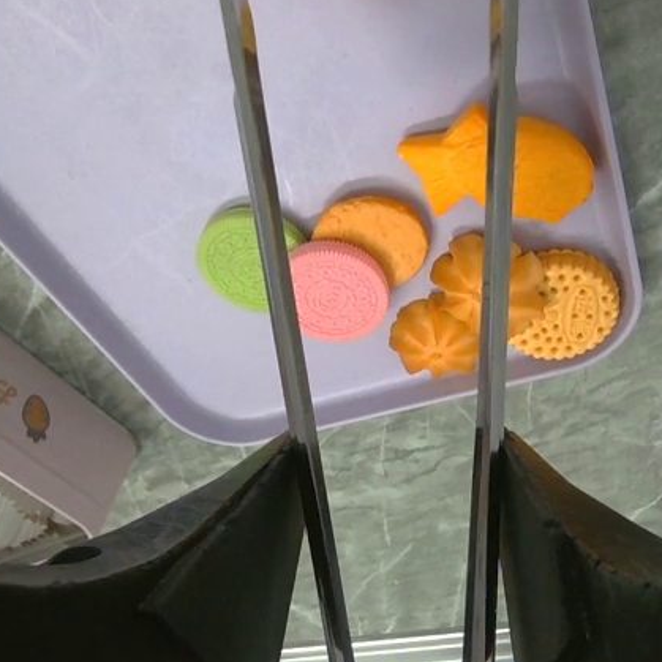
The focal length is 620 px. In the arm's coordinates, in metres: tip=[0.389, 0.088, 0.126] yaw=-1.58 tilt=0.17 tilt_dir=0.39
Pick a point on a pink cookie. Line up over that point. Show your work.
Pink cookie: pixel (340, 286)
Going straight down, the gripper lands at: (426, 233)
Gap right in the image ≈ -0.032 m
Gap up in the image ≈ -0.018 m
Image right, in the arm's axes = (cos(yaw), sin(yaw)) = (cos(-1.58), sin(-1.58)) = (-0.009, -1.000)
Image up, in the arm's axes = (-sin(yaw), cos(yaw)) = (1.000, -0.009)
Move = gap right × image right + gap up × image up = -0.032 × (-0.009, -1.000) + (-0.018) × (1.000, -0.009) = (-0.018, 0.032) m
Target = tip + move = (0.389, 0.088) + (-0.018, 0.032) = (0.371, 0.120) m
Length of the move = √((-0.018)² + 0.032²) = 0.037 m
Lined up already (within 0.02 m)? 0.037 ≥ 0.02, so no
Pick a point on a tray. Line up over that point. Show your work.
Tray: pixel (70, 112)
Going straight down, the gripper lands at: (426, 233)
Gap right in the image ≈ -0.121 m
Gap up in the image ≈ 0.041 m
Image right, in the arm's axes = (cos(yaw), sin(yaw)) = (cos(-1.58), sin(-1.58)) = (-0.009, -1.000)
Image up, in the arm's axes = (-sin(yaw), cos(yaw)) = (1.000, -0.009)
Move = gap right × image right + gap up × image up = -0.121 × (-0.009, -1.000) + 0.041 × (1.000, -0.009) = (0.042, 0.121) m
Target = tip + move = (0.389, 0.088) + (0.042, 0.121) = (0.431, 0.209) m
Length of the move = √(0.042² + 0.121²) = 0.128 m
Lined up already (within 0.02 m)? 0.128 ≥ 0.02, so no
